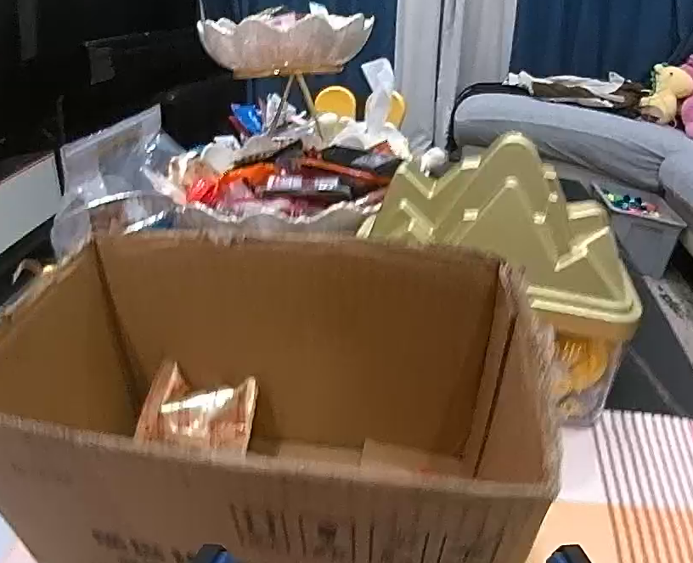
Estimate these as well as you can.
Camera-to-point at [570, 527] range? Answer in a sentence.
Answer:
From the viewpoint of this photo, the point at [570, 527] is 27.2 centimeters away.
how far is the point at [163, 76] from the point at [570, 527] in real life
Answer in a sentence.
Answer:
From the point at [570, 527] to the point at [163, 76] it is 206.5 centimeters.
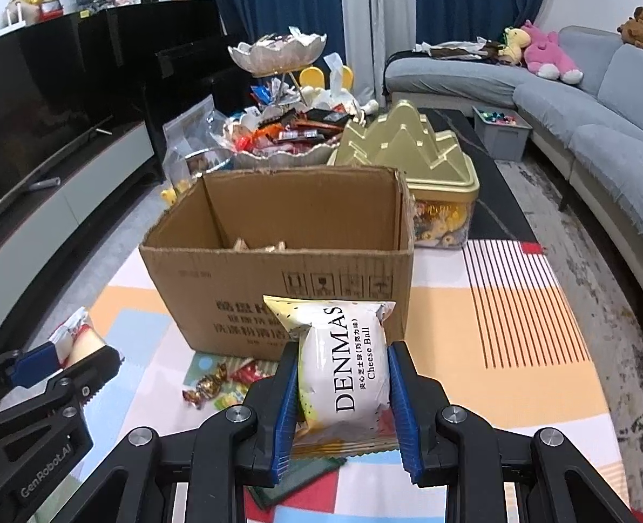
Camera-to-point at [197, 443] range? Answer in a sentence.
Answer:
From the viewpoint of this photo, the point at [197, 443] is 6.4 centimeters away.
how far is the point at [146, 348] from the point at [197, 443] in real life
Answer in a sentence.
Answer:
From the point at [197, 443] to the point at [146, 348] it is 36.8 centimeters.
